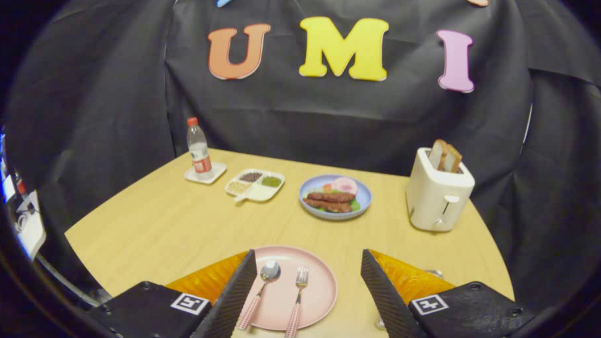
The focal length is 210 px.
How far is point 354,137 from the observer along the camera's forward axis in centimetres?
80.9

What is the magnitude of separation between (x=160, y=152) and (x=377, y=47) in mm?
1186

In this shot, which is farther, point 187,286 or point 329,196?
point 329,196

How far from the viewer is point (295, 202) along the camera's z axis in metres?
0.575

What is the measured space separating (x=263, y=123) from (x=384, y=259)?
33.06 inches

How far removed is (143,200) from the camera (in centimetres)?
51.2

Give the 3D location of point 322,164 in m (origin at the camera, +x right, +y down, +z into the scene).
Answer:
(0.091, -0.020, 0.890)

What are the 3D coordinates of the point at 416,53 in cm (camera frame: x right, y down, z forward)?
(43.6, -50.3, 59.9)

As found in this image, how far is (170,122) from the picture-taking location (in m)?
0.968

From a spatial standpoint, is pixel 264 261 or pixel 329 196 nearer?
pixel 264 261

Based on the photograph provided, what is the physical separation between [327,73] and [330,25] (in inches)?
9.73

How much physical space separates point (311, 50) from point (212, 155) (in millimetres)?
641

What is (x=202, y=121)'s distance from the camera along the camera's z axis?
948 mm

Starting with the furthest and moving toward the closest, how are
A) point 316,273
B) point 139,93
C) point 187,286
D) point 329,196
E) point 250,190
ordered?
point 139,93 → point 250,190 → point 329,196 → point 316,273 → point 187,286

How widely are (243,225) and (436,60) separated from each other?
0.906 metres

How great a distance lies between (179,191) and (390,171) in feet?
2.613

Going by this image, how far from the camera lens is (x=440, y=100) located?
0.643 m

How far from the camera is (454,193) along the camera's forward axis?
1.205ft

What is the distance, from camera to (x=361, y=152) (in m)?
0.828

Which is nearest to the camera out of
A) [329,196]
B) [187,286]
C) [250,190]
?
[187,286]

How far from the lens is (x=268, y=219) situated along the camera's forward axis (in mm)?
501

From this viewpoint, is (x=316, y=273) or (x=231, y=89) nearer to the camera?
(x=316, y=273)

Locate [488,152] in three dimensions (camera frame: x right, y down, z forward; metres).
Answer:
(0.797, -0.070, 0.628)
